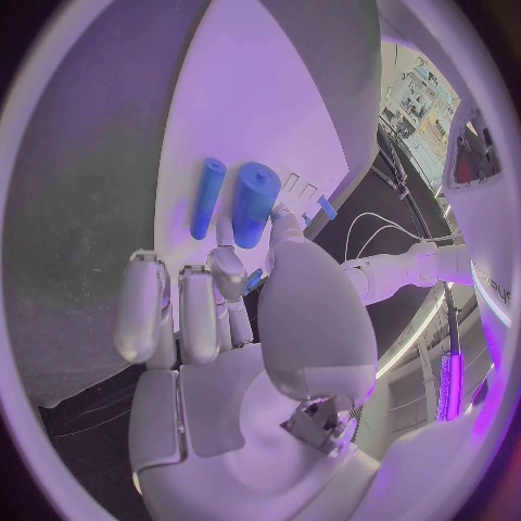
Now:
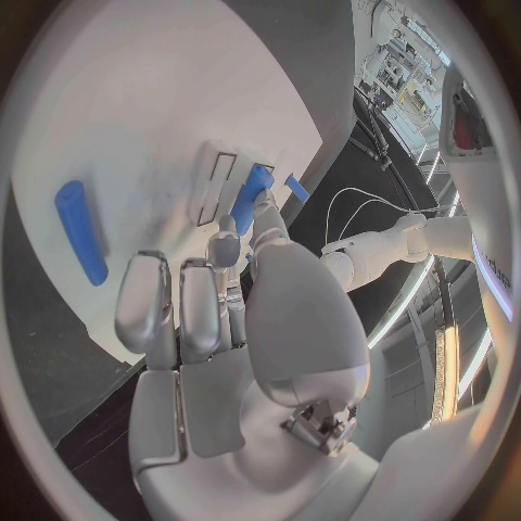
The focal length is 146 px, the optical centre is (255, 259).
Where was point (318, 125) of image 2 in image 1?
[348, 156]
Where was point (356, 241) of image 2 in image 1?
[372, 261]
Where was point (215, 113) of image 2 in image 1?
[293, 145]
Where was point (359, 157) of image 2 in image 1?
[380, 186]
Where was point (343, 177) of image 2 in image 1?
[364, 202]
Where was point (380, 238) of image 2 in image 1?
[394, 260]
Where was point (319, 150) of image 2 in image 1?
[346, 176]
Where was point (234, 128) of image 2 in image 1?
[300, 156]
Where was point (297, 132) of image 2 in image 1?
[333, 162]
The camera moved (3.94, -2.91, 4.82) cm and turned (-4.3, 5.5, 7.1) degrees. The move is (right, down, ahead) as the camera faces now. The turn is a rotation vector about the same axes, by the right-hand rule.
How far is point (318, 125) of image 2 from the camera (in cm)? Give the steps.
In image 1: (348, 156)
Lens distortion: too large to triangulate
Depth by eye ≈ 19.4 cm
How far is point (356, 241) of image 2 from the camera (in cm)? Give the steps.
In image 1: (372, 261)
Lens distortion: too large to triangulate
Depth by eye ≈ 31.3 cm
